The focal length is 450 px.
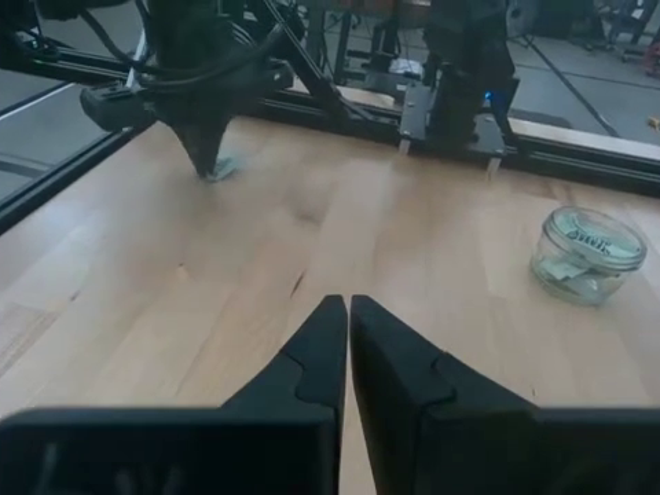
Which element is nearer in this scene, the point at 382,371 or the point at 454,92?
the point at 382,371

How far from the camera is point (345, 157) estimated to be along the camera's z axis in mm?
516

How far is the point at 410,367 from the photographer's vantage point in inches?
2.65

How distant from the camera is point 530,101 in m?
3.394

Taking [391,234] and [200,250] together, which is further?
[391,234]

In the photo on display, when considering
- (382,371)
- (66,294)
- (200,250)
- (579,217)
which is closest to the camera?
(382,371)

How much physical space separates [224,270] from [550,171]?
417mm

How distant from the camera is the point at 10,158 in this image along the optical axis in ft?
6.036

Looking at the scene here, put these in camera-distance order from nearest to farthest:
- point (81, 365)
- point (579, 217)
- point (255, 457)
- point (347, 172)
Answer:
point (255, 457), point (81, 365), point (579, 217), point (347, 172)

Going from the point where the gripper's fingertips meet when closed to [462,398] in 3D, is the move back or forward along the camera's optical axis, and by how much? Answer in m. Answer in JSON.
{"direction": "back", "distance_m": 0.051}

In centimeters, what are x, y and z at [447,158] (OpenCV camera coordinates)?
(14.1, -10.7, 54.6)

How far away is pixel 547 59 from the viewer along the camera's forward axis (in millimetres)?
4384

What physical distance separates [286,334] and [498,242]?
229mm

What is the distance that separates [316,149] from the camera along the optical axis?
1.718ft

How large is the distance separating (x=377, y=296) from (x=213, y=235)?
0.465 feet

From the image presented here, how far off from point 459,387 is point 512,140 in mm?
566

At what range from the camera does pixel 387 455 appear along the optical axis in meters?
0.077

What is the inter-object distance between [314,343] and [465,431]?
0.103 ft

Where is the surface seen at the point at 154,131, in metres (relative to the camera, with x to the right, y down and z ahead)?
(-0.202, -0.134, 0.503)

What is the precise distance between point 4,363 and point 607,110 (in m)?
4.043

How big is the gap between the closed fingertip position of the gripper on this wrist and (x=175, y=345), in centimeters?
19.4

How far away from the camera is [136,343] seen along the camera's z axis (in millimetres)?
267

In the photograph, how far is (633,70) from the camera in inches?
164.48

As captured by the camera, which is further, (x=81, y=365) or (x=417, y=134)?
(x=417, y=134)

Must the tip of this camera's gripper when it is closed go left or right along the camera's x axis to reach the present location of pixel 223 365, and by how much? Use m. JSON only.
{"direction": "left", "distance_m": 0.069}

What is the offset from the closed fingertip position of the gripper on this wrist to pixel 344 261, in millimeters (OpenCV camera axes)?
(6, -7, 251)

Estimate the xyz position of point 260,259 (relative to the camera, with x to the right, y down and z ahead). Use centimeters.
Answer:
(-5.5, 0.9, 34.8)
